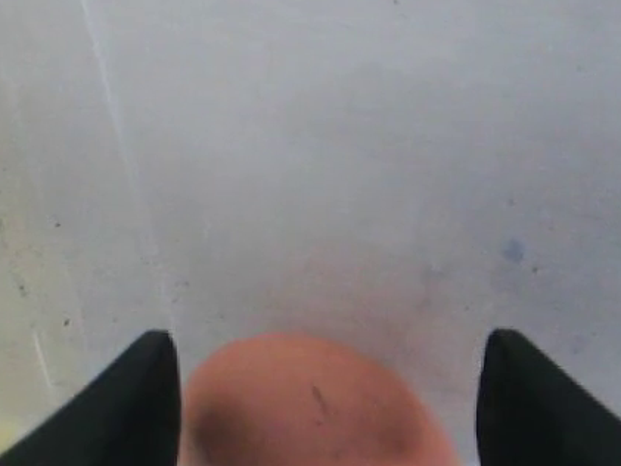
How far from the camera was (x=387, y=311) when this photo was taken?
0.16 m

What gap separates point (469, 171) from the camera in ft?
0.46

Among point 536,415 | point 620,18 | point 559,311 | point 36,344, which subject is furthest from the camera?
point 36,344

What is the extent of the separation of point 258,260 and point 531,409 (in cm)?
7.7

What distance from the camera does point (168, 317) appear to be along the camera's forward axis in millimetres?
172

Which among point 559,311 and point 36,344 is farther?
point 36,344

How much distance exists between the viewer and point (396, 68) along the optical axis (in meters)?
0.14

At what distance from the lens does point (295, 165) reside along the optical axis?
14.9 centimetres

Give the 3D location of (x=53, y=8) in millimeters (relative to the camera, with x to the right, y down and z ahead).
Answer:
(-53, -46, 153)

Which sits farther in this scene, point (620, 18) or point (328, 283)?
point (328, 283)

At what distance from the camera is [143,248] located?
6.57 inches

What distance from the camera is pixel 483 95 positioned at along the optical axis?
13.3cm

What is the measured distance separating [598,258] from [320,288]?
5.6 cm

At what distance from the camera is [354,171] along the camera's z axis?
0.478 ft

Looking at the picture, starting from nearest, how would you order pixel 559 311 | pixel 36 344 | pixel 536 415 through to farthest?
1. pixel 536 415
2. pixel 559 311
3. pixel 36 344

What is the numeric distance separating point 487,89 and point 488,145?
0.01 meters

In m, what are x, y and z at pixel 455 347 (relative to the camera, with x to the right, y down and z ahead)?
(0.030, 0.024, 0.154)

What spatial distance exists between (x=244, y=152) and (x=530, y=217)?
0.06 m

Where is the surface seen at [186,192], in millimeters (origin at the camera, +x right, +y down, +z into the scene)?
(-26, -8, 158)

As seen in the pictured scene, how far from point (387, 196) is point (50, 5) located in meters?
0.08

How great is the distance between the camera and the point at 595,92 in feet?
0.42

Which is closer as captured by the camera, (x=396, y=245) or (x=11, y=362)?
(x=396, y=245)

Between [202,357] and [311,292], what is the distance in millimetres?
33
